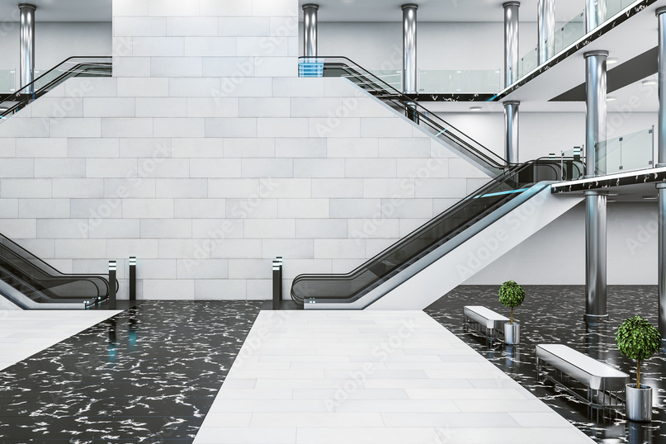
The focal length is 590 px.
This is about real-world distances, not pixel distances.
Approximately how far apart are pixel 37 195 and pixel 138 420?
44.2 feet

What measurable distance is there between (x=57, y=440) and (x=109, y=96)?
1409 cm

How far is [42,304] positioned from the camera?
15.2m

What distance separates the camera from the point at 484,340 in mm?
11489

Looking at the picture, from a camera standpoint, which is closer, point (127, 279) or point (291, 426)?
point (291, 426)

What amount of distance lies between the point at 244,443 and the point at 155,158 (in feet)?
44.5

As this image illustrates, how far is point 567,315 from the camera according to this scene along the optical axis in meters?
15.0

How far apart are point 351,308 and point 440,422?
897 cm

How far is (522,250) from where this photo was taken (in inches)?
907

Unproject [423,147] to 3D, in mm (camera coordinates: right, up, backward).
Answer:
(2804, 2317, -18385)

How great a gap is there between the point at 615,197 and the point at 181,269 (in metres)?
13.9

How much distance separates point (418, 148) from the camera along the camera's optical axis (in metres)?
18.4

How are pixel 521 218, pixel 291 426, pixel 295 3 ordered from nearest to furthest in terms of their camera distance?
pixel 291 426 < pixel 521 218 < pixel 295 3

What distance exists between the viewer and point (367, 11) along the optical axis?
77.6 feet

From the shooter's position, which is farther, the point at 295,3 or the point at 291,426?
the point at 295,3

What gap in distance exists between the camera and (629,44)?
15.9 metres

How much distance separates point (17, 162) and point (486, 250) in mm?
14101

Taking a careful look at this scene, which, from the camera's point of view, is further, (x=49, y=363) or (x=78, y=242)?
(x=78, y=242)

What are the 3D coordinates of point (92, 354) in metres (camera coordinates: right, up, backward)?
(-4.12, -2.26, -9.86)

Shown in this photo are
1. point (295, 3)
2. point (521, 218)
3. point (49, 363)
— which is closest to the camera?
point (49, 363)

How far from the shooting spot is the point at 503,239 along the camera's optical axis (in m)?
15.7

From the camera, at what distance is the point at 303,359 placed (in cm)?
974

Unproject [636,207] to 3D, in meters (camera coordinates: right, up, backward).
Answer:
(11.55, 0.55, -22.96)
